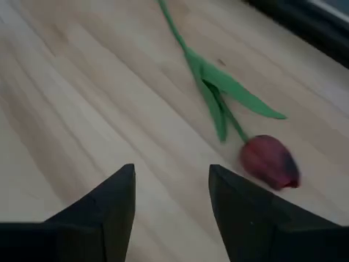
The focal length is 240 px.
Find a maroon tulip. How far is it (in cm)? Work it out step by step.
Position in the image: (270, 161)
Opposite edges: (262, 180), (283, 145)
Apparent size = √((283 - 262)² + (180 - 145)²) = 41 px
True size ≈ 3.1 cm
Distance = focal length × true size / apparent size = 240 × 3.1 / 41 = 18.1 cm
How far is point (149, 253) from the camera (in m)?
0.209
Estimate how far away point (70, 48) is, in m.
0.281
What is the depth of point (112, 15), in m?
0.279
